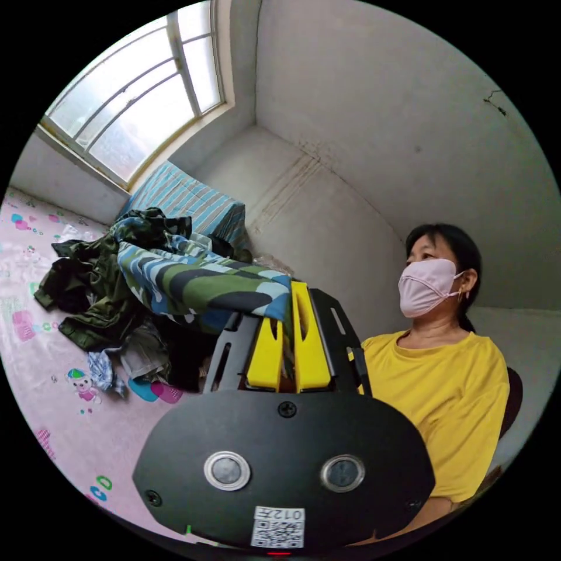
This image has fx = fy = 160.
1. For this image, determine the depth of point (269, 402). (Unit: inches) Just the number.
1.9
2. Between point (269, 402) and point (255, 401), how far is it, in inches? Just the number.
0.2
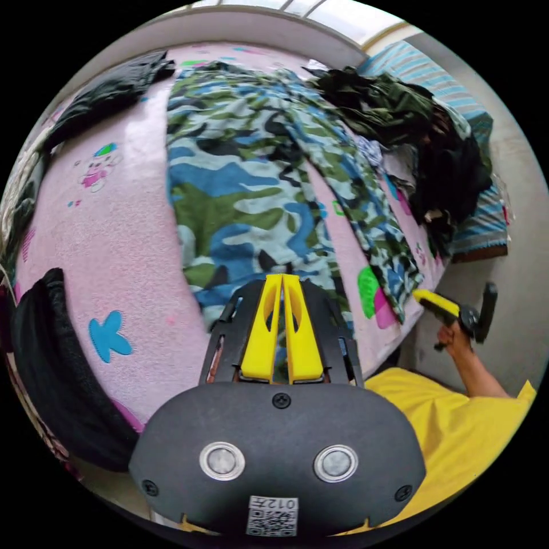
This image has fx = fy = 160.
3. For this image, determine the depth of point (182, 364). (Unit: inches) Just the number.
7.6
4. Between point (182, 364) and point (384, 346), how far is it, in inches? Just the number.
18.2
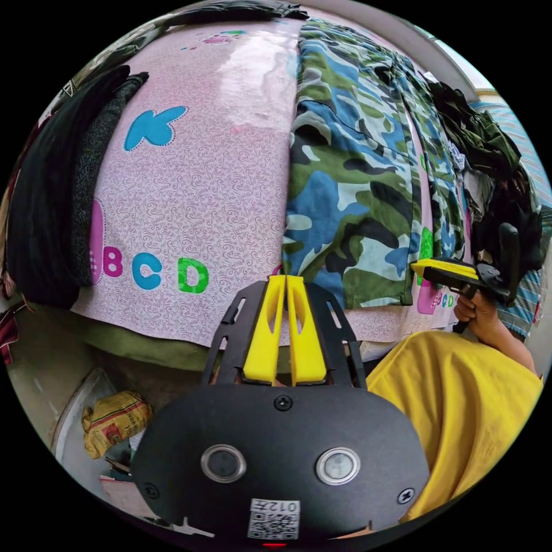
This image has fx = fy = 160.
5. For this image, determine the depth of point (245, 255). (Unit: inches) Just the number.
6.7
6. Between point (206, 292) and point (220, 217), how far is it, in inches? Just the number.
3.2
